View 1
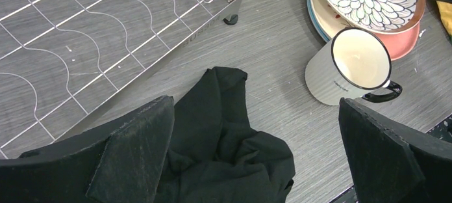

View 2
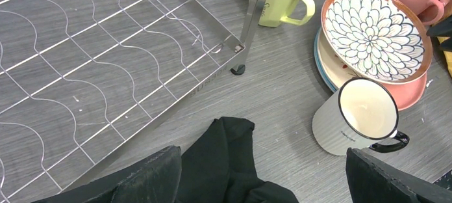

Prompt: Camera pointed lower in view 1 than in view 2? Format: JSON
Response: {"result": "yes"}

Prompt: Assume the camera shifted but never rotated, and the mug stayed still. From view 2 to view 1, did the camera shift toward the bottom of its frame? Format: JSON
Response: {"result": "yes"}

